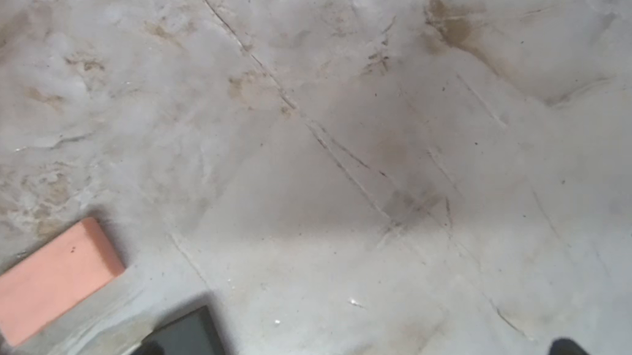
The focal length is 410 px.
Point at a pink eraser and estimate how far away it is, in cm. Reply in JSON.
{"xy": [43, 287], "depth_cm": 15.8}
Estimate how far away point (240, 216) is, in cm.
17.4
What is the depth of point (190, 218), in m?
0.172
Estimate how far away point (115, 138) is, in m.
0.173
